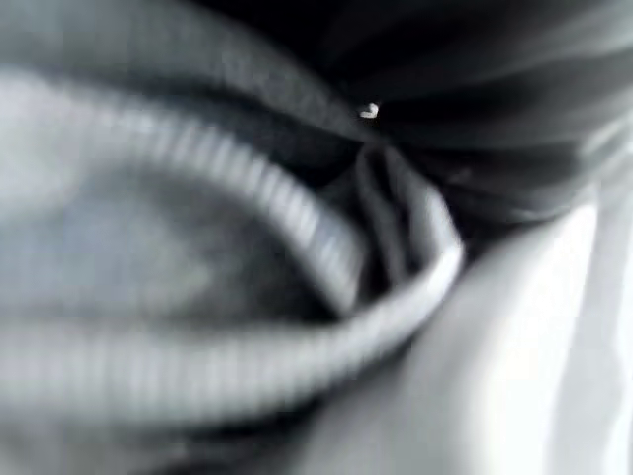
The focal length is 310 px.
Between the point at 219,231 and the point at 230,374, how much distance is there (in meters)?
0.03

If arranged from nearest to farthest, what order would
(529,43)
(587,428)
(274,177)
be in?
1. (529,43)
2. (274,177)
3. (587,428)

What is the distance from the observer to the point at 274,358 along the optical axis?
51 mm

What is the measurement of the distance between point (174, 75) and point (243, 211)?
0.100 ft

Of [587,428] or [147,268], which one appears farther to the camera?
[587,428]

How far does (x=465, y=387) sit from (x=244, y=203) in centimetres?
5.0

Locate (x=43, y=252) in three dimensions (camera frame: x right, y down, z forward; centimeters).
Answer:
(-4.7, 0.0, 5.2)

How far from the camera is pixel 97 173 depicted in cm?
5.6

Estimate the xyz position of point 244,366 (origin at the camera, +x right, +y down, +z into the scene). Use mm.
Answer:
(-13, 18, 50)

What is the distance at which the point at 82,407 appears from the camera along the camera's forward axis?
0.05m

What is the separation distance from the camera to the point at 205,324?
5.9 cm

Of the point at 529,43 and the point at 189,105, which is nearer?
the point at 529,43

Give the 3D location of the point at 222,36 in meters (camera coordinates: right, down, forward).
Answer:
(-0.019, -0.040, 0.057)

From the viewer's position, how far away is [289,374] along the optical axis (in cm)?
5.1

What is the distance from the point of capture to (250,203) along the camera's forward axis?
0.06 meters

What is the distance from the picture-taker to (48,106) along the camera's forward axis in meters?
0.05

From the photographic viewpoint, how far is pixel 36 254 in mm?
52

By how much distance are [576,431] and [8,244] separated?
0.414 ft

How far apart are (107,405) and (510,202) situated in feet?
0.25

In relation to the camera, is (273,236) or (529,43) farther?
(273,236)

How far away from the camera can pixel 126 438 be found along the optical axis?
5.0 cm

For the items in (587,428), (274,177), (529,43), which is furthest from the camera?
(587,428)

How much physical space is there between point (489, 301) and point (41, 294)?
0.249 feet
